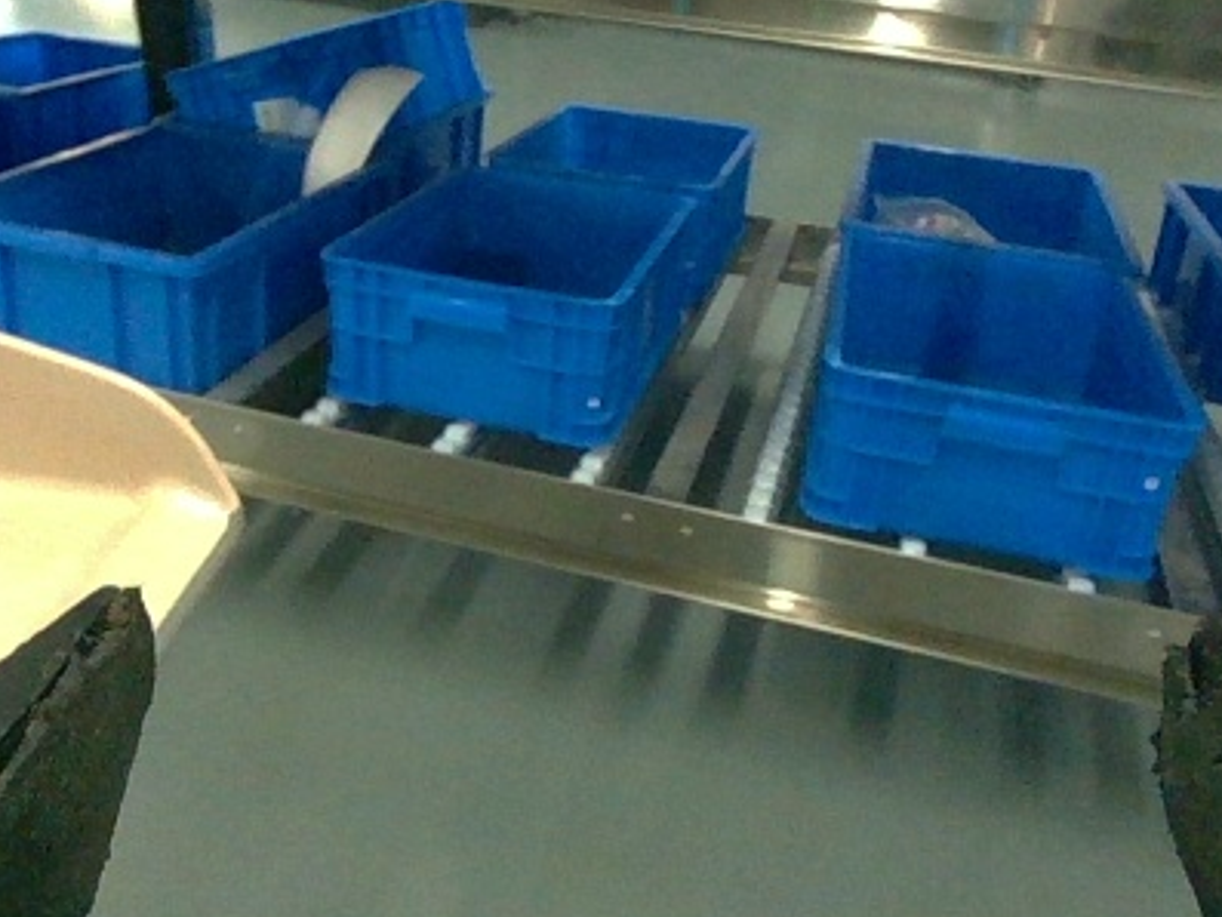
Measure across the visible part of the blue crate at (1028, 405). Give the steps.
Real size ~ 31.1 cm
Opposite edges: (824, 366), (1196, 438)
Size in pixels = sqrt((1196 - 824)**2 + (438 - 366)**2) = 379 px
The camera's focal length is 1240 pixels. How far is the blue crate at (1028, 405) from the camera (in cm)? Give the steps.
Distance = focal length * real size / size in pixels = 1240 * 31.1 / 379 = 101.8 cm
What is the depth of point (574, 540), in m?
1.194
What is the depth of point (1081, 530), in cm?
105.9
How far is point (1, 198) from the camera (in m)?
1.422
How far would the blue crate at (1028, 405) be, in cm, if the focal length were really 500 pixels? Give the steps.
Distance = focal length * real size / size in pixels = 500 * 31.1 / 379 = 41.0 cm
